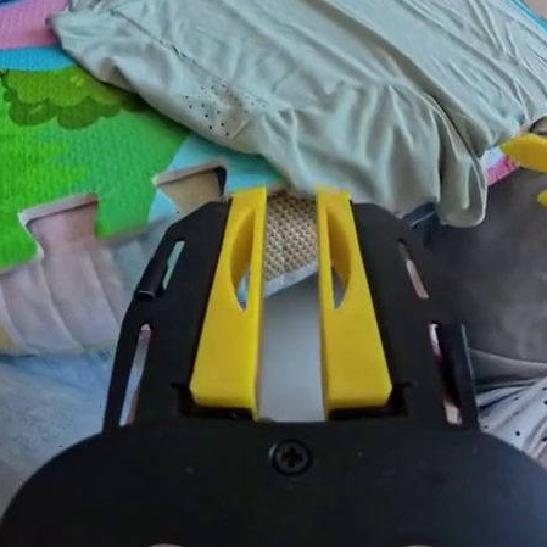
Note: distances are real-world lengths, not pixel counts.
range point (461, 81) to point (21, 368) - 730 mm.
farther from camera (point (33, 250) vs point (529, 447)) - Point (529, 447).
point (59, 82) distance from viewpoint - 303 mm.
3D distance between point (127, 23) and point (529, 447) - 811 mm.
